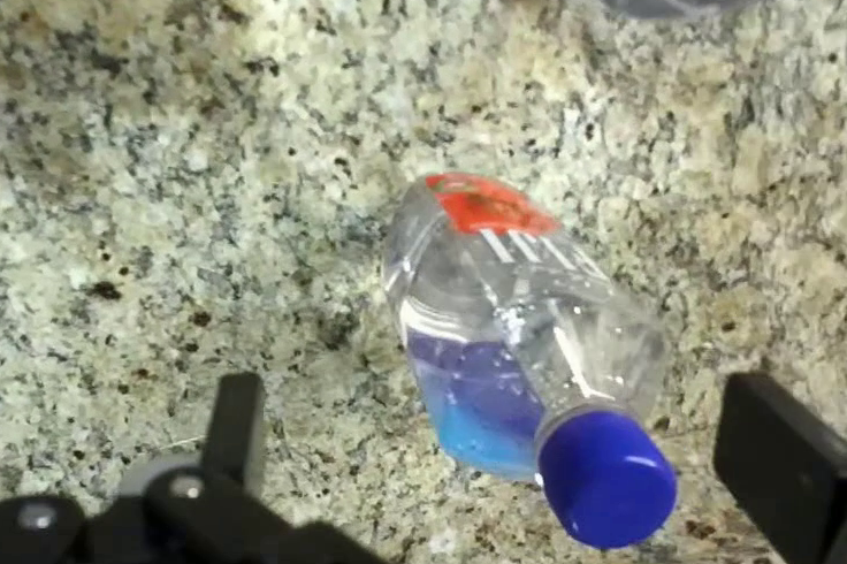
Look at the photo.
> Which of the blue-capped bottle near [535, 348] or the blue cap near [607, 474] would leave more free room in a box after being packed?
the blue cap
> If a camera held a short fixed distance away must tile images to capture a whole object, which of the blue-capped bottle near [535, 348] or the blue cap near [607, 474] would need more tiles?
the blue-capped bottle
